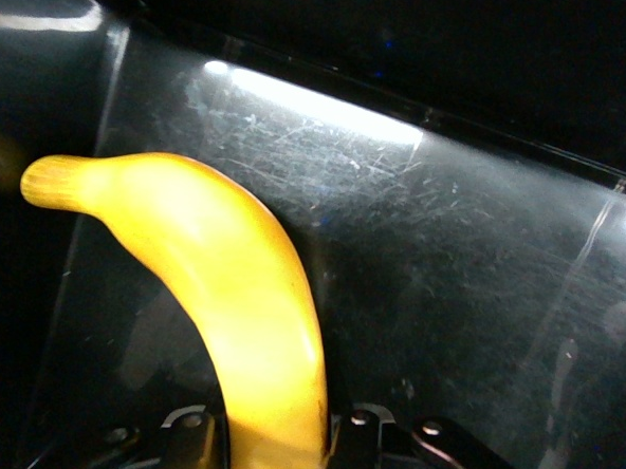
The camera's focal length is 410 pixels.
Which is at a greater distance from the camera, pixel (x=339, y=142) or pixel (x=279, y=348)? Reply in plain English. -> As for pixel (x=339, y=142) and pixel (x=279, y=348), the farther away is pixel (x=279, y=348).
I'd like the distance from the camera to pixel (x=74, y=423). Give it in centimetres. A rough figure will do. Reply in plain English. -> The depth of pixel (x=74, y=423) is 23 cm.
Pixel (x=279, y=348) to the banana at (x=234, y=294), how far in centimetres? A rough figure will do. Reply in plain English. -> The estimated distance from the banana at (x=234, y=294) to pixel (x=279, y=348) is 3 cm.
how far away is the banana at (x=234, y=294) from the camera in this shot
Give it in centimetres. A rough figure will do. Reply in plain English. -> The z-distance from the camera to the banana at (x=234, y=294) is 16 cm.
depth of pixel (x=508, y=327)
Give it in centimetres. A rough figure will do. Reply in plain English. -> Pixel (x=508, y=327) lies at roughly 15 cm from the camera.
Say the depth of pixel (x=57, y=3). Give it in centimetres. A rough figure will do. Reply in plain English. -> Pixel (x=57, y=3) appears at a camera distance of 12 cm.
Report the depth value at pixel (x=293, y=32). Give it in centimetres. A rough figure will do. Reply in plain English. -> The depth at pixel (x=293, y=32) is 12 cm.
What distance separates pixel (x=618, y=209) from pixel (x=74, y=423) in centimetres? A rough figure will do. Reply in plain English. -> The real-world distance between pixel (x=618, y=209) and pixel (x=74, y=423) is approximately 28 cm.
